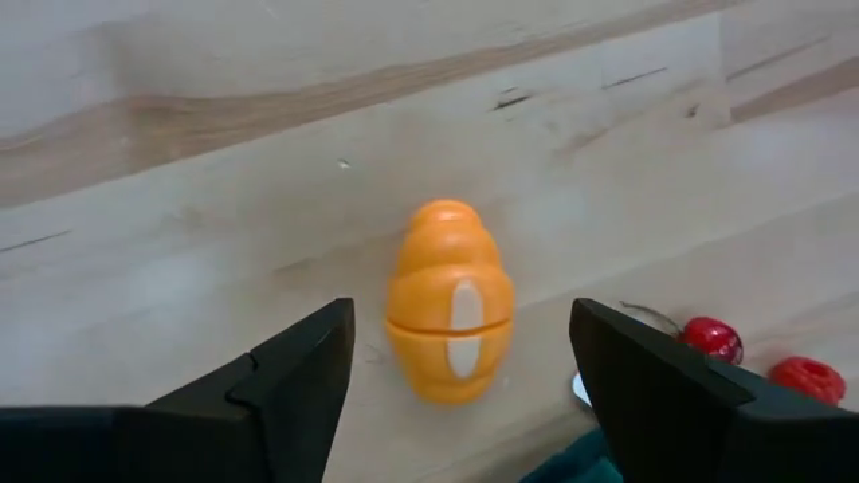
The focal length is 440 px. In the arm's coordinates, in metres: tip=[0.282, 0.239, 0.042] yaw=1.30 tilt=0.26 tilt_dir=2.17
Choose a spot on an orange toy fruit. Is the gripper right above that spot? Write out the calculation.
Orange toy fruit: pixel (448, 324)
Spot straight below the gripper: (453, 297)
Error right in the image ≈ -0.001 m
Error up in the image ≈ -0.008 m
Image right, in the arm's axes = (cos(yaw), sin(yaw)) = (cos(1.30), sin(1.30)) = (0.267, 0.964)
Image up, in the arm's axes = (-sin(yaw), cos(yaw)) = (-0.964, 0.267)
Move = error right × image right + error up × image up = -0.001 × (0.267, 0.964) + (-0.008) × (-0.964, 0.267) = (0.007, -0.003) m
Target = tip + move = (0.282, 0.239) + (0.007, -0.003) = (0.289, 0.236) m
Length of the move = √(0.007² + (-0.003)²) = 0.008 m
Lined up (within 0.02 m)? 0.008 < 0.02, so yes
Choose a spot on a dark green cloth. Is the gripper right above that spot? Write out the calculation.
Dark green cloth: pixel (580, 463)
Spot straight below the gripper: (453, 297)
Error right in the image ≈ 0.054 m
Error up in the image ≈ -0.072 m
Image right, in the arm's axes = (cos(yaw), sin(yaw)) = (cos(1.30), sin(1.30)) = (0.267, 0.964)
Image up, in the arm's axes = (-sin(yaw), cos(yaw)) = (-0.964, 0.267)
Move = error right × image right + error up × image up = 0.054 × (0.267, 0.964) + (-0.072) × (-0.964, 0.267) = (0.084, 0.033) m
Target = tip + move = (0.282, 0.239) + (0.084, 0.033) = (0.366, 0.272) m
Length of the move = √(0.084² + 0.033²) = 0.090 m
Lined up (within 0.02 m)? 0.090 ≥ 0.02, so no
